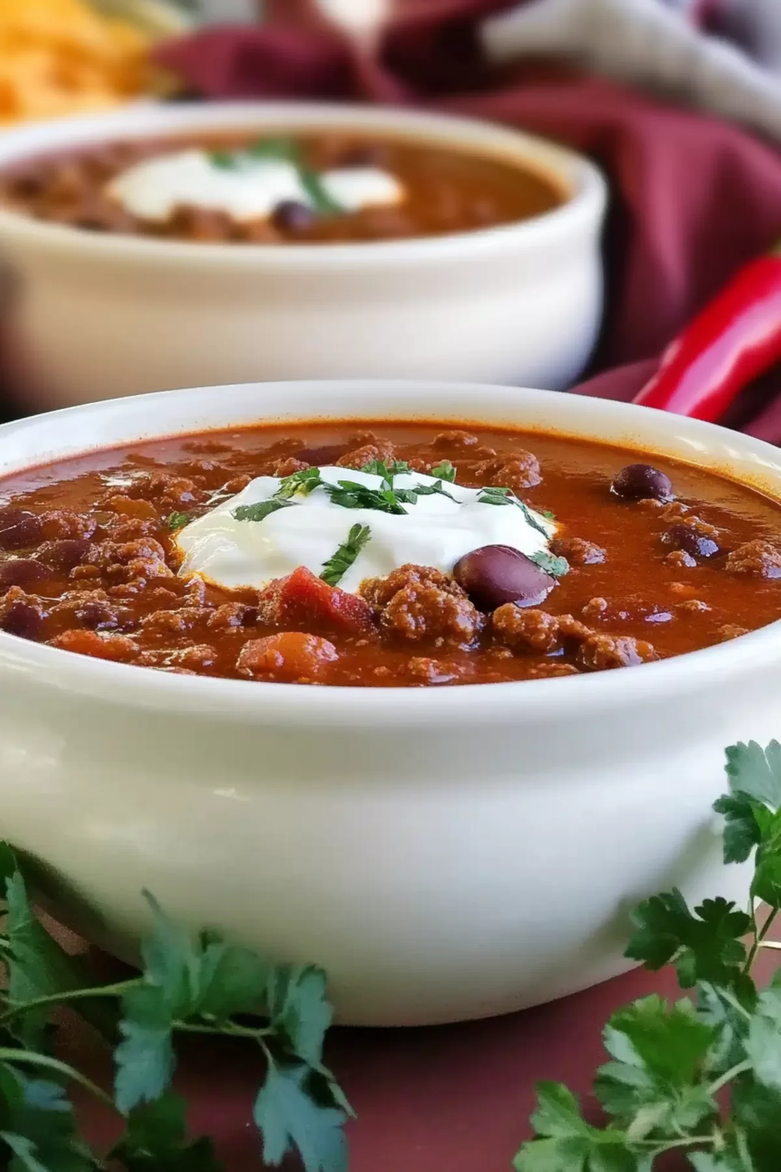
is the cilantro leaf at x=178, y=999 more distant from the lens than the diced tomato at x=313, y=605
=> No.
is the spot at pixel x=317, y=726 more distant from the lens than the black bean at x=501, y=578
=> No.
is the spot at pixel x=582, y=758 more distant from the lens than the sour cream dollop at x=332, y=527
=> No.
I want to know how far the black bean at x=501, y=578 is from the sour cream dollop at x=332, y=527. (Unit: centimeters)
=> 3.4 centimetres.
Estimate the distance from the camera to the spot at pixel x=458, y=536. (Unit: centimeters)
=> 39.3 centimetres.
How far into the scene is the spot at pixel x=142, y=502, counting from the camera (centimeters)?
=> 42.4 centimetres.
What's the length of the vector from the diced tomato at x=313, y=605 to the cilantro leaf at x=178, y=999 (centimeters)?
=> 7.5 centimetres.
